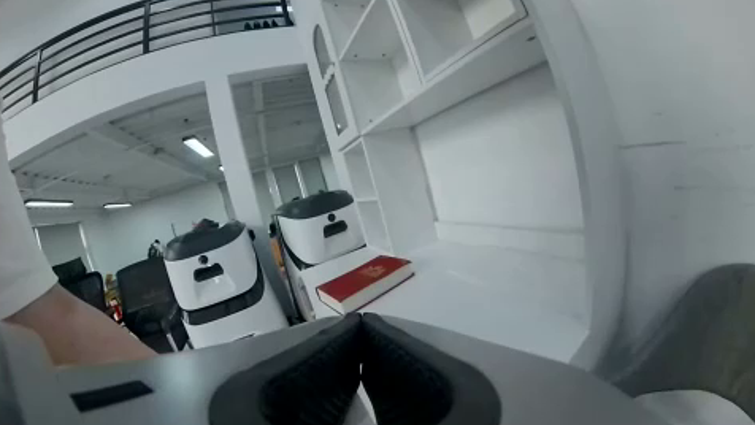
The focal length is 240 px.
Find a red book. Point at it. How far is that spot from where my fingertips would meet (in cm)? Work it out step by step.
Where the fingertips would meet: pixel (347, 308), depth ≈ 10.7 cm
Red book: pixel (379, 275), depth ≈ 69.9 cm
Forward = object depth - fingertip depth = 69.9 - 10.7 = 59.2 cm
Right of the fingertips ≈ 6.0 cm
Down from the fingertips ≈ 18.6 cm
Straight-line distance = √(forward² + right² + down²) = √(59.2² + 6.0² + 18.6²) = 62.3 cm
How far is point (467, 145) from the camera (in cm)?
76.8
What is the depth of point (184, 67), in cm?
175.5
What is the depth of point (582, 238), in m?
0.460
